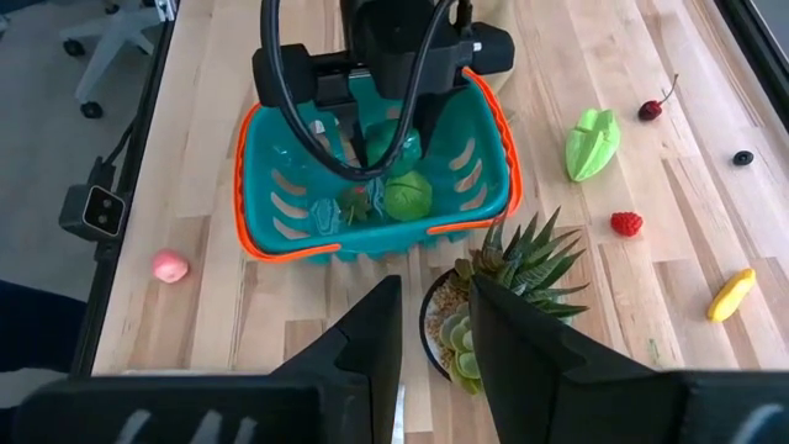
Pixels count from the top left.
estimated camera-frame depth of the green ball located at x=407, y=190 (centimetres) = 37.7
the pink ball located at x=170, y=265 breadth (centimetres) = 3.2
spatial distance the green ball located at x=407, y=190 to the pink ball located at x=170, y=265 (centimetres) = 23.9
